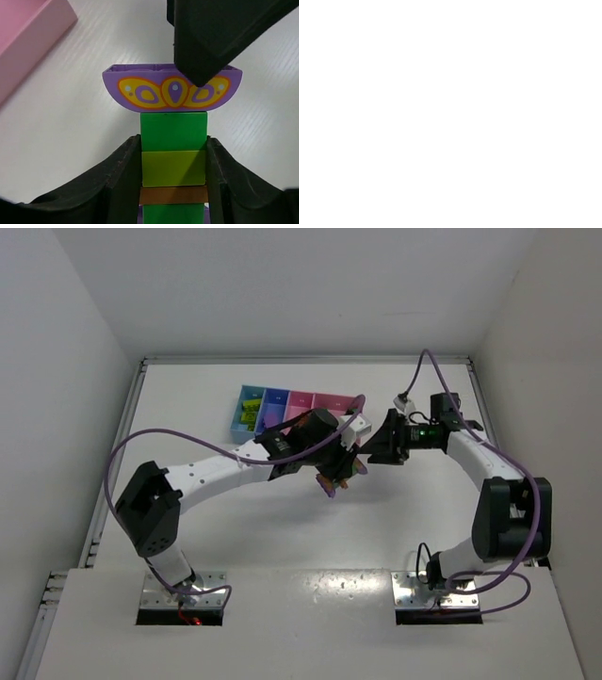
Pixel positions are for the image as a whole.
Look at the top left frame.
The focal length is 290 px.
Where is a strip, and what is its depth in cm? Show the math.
Pixel: (173, 151)
Edge pixels: (173, 151), (174, 187)
Apparent span = sqrt((174 - 173)**2 + (187 - 151)**2) = 36 px
Real span ~ 1.8 cm
Distance = focal length * real span / apparent span = 290 * 1.8 / 36 = 14.5 cm
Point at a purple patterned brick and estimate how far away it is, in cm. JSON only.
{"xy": [172, 88], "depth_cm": 12.9}
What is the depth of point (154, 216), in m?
0.145
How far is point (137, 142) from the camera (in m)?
0.135
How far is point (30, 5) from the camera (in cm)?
27.5
